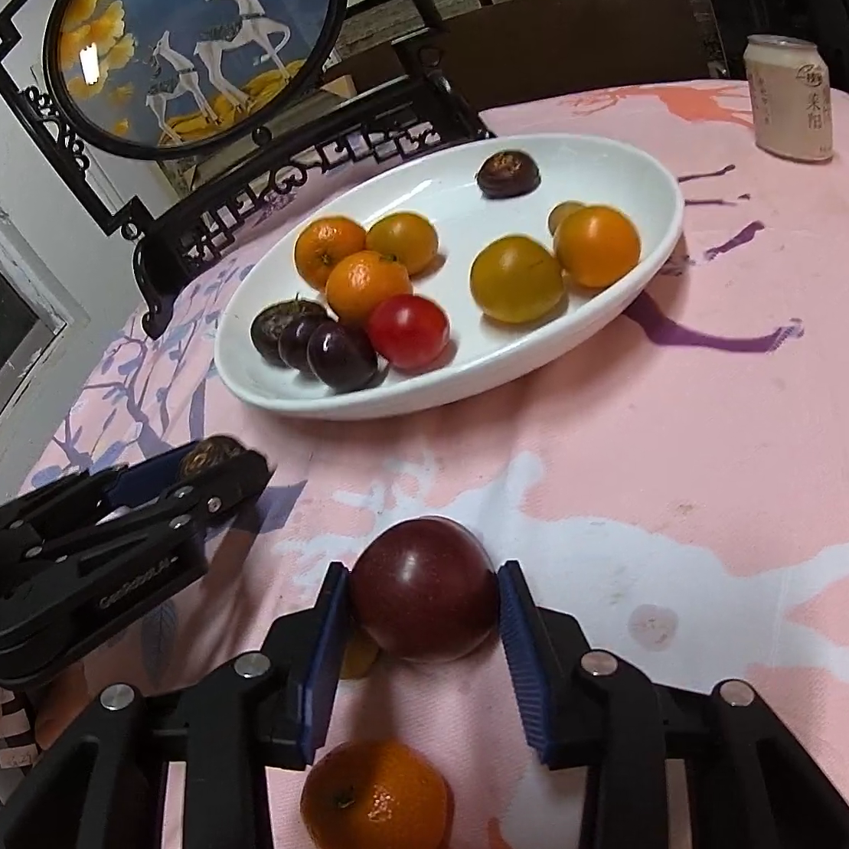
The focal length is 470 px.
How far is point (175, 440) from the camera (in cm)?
26.0
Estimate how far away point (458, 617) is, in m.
0.112
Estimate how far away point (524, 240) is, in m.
0.167
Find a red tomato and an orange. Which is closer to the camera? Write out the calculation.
Red tomato: at (406, 328), depth ≈ 17.8 cm
Orange: at (377, 804), depth ≈ 8.5 cm
Comparison: 8.5 < 17.8
Closer to the camera: orange
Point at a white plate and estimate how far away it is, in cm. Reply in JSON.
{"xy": [585, 168], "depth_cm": 23.5}
